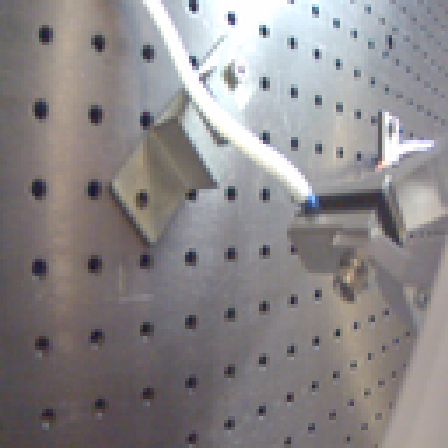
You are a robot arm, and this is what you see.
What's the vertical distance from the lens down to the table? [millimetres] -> The lens's height over the table is 153 millimetres.
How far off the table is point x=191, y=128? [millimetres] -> Point x=191, y=128 is 28 millimetres above the table.
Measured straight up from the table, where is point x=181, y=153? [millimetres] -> Point x=181, y=153 is 15 millimetres above the table.
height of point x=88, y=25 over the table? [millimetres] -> Measured up from the table, point x=88, y=25 is at 0 millimetres.
